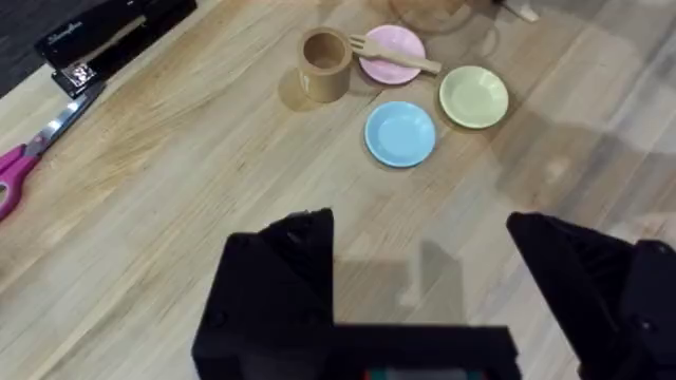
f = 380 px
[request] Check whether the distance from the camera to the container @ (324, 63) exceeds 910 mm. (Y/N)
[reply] N.
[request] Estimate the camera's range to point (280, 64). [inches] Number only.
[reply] 18.0
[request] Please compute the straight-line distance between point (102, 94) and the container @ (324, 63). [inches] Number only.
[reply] 10.1
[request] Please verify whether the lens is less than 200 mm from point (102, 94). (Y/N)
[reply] N.
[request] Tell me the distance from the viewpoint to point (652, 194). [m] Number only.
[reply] 0.430
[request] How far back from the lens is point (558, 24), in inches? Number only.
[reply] 19.1
